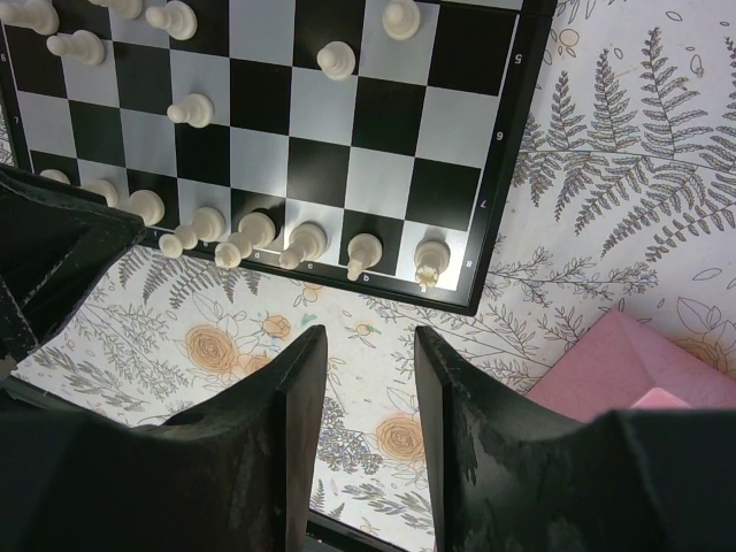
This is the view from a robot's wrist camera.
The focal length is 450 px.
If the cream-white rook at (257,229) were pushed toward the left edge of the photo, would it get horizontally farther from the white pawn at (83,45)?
no
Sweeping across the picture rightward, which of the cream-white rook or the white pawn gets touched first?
the white pawn
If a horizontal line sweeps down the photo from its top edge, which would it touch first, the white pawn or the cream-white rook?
the white pawn
